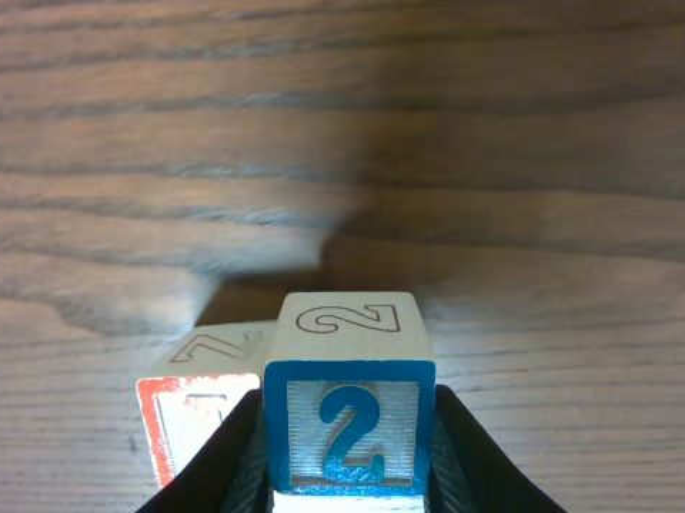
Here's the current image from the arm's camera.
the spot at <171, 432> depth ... 100 mm
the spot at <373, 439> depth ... 80 mm
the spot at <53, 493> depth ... 150 mm
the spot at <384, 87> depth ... 110 mm
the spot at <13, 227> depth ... 129 mm
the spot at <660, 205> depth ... 109 mm
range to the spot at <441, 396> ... 84 mm
